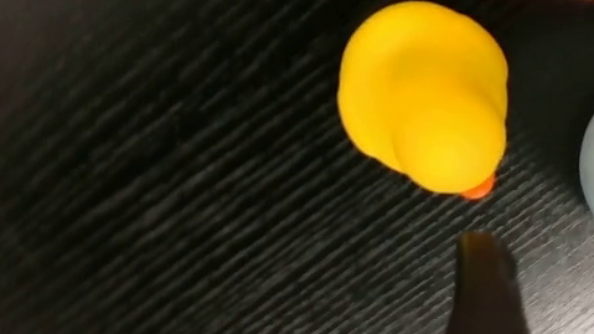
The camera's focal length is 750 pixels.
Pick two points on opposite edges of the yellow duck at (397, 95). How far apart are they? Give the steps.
Actual size: about 4.6 cm
Opposite edges: (337, 93), (506, 101)
Size in the image = sqrt((506 - 337)^2 + (101 - 93)^2) = 169 px
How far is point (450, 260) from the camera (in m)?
0.234
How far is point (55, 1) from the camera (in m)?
0.227
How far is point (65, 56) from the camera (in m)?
0.229
